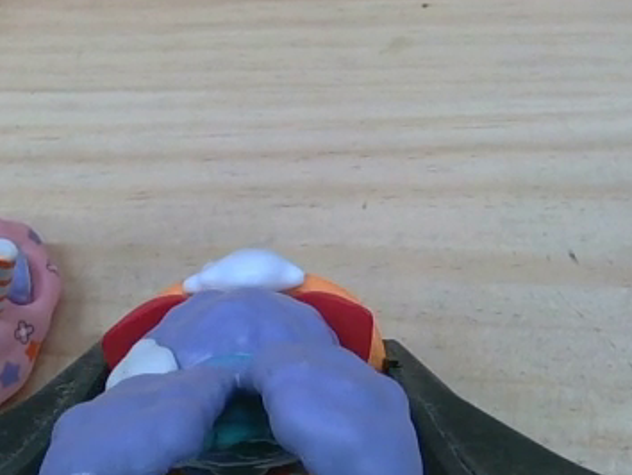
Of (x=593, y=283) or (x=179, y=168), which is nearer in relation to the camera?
(x=593, y=283)

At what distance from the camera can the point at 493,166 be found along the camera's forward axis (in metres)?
0.201

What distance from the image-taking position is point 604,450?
0.161 meters

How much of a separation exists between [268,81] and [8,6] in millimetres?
107

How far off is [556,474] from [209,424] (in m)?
0.045

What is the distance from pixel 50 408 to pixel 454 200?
0.128m

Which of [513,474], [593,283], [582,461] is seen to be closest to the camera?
[513,474]

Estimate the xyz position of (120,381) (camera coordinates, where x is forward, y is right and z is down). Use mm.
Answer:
(105, -30, 22)

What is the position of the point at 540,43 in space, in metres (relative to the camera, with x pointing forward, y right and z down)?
(0.221, 0.069, -0.059)

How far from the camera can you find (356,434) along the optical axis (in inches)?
3.42

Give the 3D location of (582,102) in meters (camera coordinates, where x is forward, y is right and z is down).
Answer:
(0.209, 0.077, -0.039)

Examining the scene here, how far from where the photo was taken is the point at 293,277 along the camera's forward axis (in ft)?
0.446

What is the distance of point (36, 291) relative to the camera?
6.91 inches

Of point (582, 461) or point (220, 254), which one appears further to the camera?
point (220, 254)

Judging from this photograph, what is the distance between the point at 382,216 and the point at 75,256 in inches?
3.47

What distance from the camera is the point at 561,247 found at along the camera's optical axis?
0.187 meters

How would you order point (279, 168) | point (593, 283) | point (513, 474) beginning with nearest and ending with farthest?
point (513, 474), point (593, 283), point (279, 168)

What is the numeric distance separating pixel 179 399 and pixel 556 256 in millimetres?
125

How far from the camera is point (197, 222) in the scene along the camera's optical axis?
0.200 metres

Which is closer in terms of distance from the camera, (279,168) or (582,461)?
(582,461)

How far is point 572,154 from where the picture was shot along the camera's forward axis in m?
0.201

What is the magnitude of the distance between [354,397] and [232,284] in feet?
0.153

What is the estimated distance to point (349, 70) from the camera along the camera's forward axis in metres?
0.223
